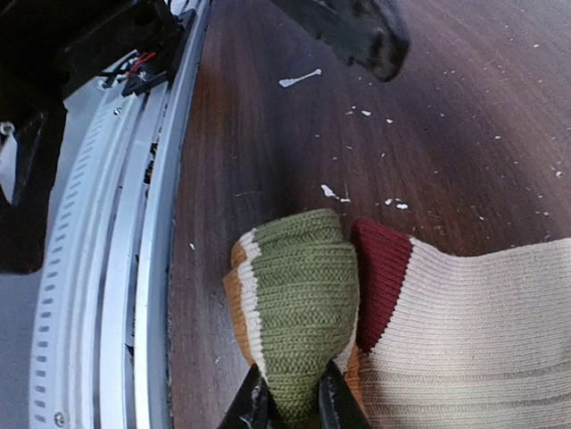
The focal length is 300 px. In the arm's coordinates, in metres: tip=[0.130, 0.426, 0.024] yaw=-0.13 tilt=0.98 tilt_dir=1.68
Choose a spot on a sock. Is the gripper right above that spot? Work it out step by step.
Sock: at (292, 281)
Spot straight below the gripper: (294, 375)
Offset right in the picture ≈ 0.009 m
Offset up in the picture ≈ 0.026 m
Picture right, in the arm's axes = (cos(yaw), sin(yaw)) = (cos(-0.13), sin(-0.13)) = (0.992, -0.130)
Picture up, in the arm's axes = (-sin(yaw), cos(yaw)) = (0.130, 0.992)
Move = offset right * picture right + offset up * picture up = 0.009 * (0.992, -0.130) + 0.026 * (0.130, 0.992) = (0.012, 0.025) m
Target = tip + move = (0.130, 0.426) + (0.012, 0.025) = (0.142, 0.451) m
Length of the move = sqrt(0.012^2 + 0.025^2) = 0.028 m
Lined up (within 0.02 m)? 0.028 >= 0.02, so no
